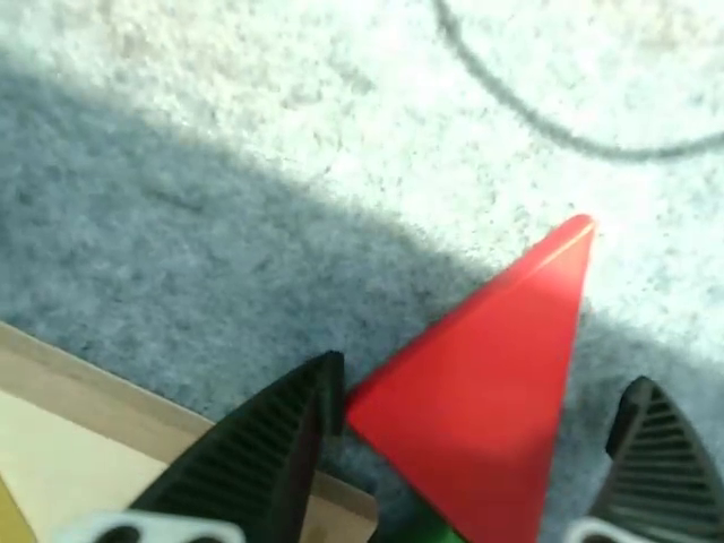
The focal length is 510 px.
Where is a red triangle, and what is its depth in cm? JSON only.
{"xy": [460, 410], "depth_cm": 11.1}
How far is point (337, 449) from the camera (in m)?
0.13
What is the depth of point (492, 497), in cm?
11.7
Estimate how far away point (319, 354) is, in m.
0.12
